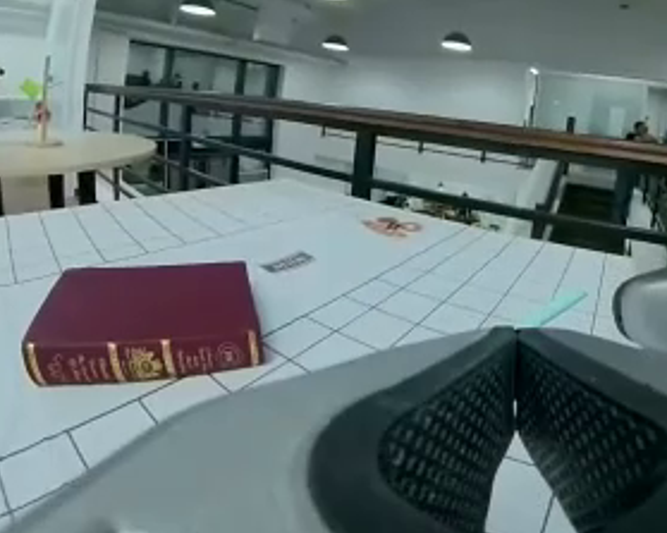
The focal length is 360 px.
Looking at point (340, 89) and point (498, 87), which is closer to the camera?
point (498, 87)

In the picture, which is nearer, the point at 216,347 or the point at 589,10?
the point at 216,347

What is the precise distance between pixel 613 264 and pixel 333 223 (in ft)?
1.896

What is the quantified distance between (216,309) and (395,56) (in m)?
6.395

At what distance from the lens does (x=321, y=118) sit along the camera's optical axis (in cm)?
121.4

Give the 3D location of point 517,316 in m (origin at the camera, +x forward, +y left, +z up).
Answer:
(0.440, -0.228, -0.076)

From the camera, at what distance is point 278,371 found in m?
0.381

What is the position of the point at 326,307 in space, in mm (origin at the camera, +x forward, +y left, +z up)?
(491, 9, -50)

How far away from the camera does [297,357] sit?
15.80 inches

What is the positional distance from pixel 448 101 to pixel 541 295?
5704 mm

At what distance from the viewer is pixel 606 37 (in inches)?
134.69

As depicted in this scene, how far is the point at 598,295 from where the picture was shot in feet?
1.528

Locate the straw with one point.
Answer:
(560,307)

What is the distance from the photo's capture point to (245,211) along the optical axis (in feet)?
2.734

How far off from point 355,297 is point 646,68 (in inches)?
226.63

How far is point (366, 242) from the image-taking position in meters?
0.695

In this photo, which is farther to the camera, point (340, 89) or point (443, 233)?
point (340, 89)

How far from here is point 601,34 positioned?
3.464 m
